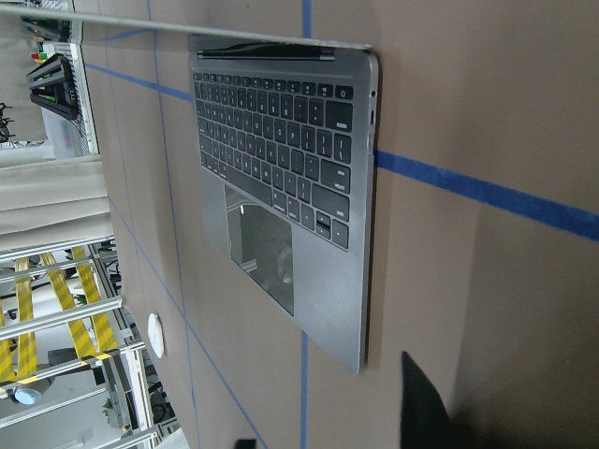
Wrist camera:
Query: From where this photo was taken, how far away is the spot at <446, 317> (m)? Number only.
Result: 0.23
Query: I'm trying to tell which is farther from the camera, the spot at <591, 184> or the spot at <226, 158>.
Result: spot at <226, 158>
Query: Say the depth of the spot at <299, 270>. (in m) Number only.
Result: 0.34
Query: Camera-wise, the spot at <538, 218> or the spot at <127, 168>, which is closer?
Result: spot at <538, 218>
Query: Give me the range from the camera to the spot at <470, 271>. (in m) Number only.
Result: 0.21
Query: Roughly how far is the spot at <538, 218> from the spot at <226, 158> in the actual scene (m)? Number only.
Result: 0.31
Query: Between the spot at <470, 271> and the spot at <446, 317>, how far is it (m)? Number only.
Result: 0.03
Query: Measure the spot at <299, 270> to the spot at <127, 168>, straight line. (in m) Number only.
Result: 0.69
